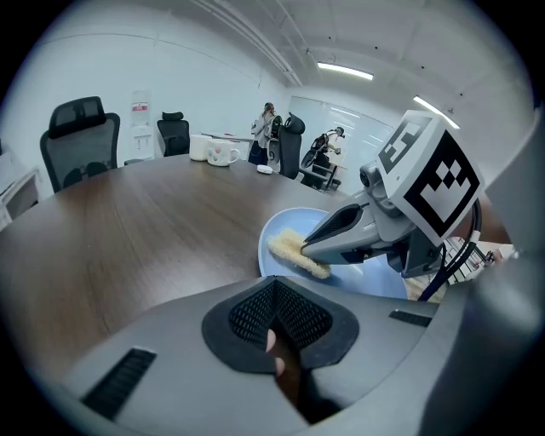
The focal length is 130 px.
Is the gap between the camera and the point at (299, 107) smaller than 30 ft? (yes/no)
yes
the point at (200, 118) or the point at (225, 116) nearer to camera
point at (200, 118)
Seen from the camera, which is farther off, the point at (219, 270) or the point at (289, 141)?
point at (289, 141)
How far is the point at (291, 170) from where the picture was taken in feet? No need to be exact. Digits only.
4
